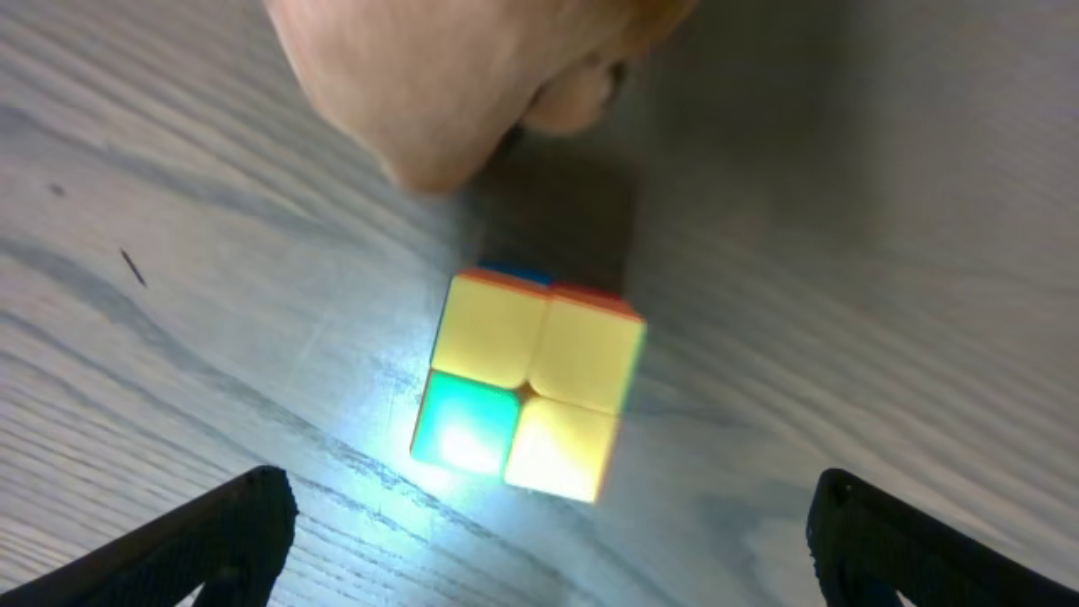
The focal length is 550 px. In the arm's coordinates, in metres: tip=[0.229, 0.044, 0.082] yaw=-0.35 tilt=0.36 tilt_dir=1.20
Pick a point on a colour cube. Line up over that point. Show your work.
Colour cube: pixel (542, 338)
Where the gripper would land: (539, 423)
Gap right in the picture: about 0.001 m
Gap up in the picture: about 0.022 m
Picture right, in the arm's axes = (cos(yaw), sin(yaw)) = (cos(-0.35), sin(-0.35)) = (0.939, -0.343)
Picture up, in the arm's axes = (-sin(yaw), cos(yaw)) = (0.343, 0.939)
Move = gap right * picture right + gap up * picture up = 0.001 * (0.939, -0.343) + 0.022 * (0.343, 0.939) = (0.008, 0.020) m
Target = tip + move = (0.229, 0.044) + (0.008, 0.020) = (0.237, 0.064) m
Length of the move = sqrt(0.008^2 + 0.020^2) = 0.022 m
Lined up already (within 0.02 m)? 0.022 >= 0.02, so no
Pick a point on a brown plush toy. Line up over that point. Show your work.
Brown plush toy: pixel (425, 73)
Where the gripper would land: (539, 423)
Gap right in the picture: about -0.023 m
Gap up in the picture: about 0.078 m
Picture right, in the arm's axes = (cos(yaw), sin(yaw)) = (cos(-0.35), sin(-0.35)) = (0.939, -0.343)
Picture up, in the arm's axes = (-sin(yaw), cos(yaw)) = (0.343, 0.939)
Move = gap right * picture right + gap up * picture up = -0.023 * (0.939, -0.343) + 0.078 * (0.343, 0.939) = (0.005, 0.081) m
Target = tip + move = (0.229, 0.044) + (0.005, 0.081) = (0.234, 0.125) m
Length of the move = sqrt(0.005^2 + 0.081^2) = 0.081 m
Lined up already (within 0.02 m)? 0.081 >= 0.02, so no
